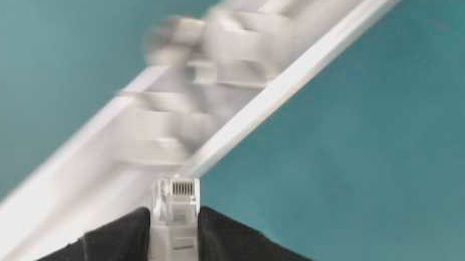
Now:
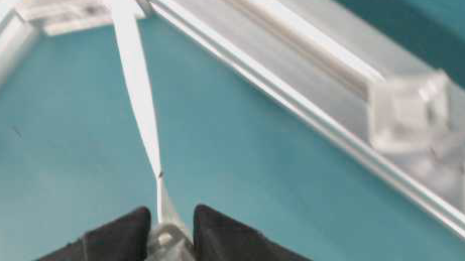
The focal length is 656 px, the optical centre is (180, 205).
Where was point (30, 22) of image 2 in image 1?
out of view
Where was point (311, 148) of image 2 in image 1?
out of view
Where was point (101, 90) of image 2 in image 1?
out of view
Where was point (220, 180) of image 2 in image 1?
out of view
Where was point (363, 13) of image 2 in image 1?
out of view
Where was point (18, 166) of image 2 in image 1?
[429, 76]
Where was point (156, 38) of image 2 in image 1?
out of view
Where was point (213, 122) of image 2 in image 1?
out of view
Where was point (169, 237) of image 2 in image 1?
moved
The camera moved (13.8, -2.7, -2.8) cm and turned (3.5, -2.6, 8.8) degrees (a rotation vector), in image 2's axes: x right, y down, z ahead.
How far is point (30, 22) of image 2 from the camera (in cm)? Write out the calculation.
Same point in image 1: out of view, so can't triangulate
Depth by eye: about 22.4 cm
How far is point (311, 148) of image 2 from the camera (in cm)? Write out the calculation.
Same point in image 1: out of view, so can't triangulate
Depth by eye: about 21.4 cm
